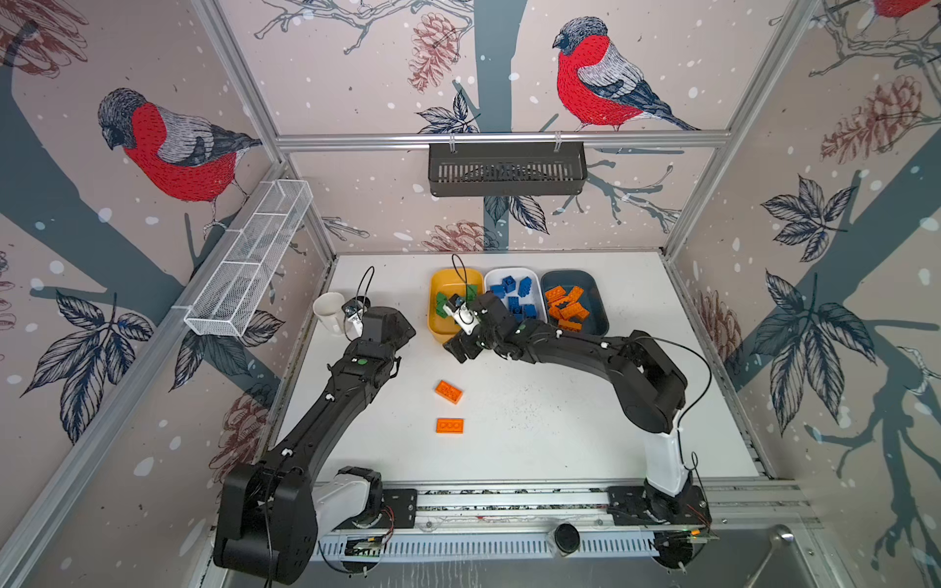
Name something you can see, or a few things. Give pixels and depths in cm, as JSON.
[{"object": "orange lego", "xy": [445, 390], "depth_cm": 90.7}, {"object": "orange lego", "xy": [444, 425], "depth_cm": 85.4}, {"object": "white wire mesh tray", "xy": [273, 214], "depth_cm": 89.4}]
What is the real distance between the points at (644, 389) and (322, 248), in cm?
108.4
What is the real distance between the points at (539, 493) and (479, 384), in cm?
27.9
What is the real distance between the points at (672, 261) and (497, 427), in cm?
87.1
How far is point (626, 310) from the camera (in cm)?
107.8
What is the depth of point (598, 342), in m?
0.58
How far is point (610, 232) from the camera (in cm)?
122.9
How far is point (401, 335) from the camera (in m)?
0.78
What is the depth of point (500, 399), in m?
0.90
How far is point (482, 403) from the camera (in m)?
0.90
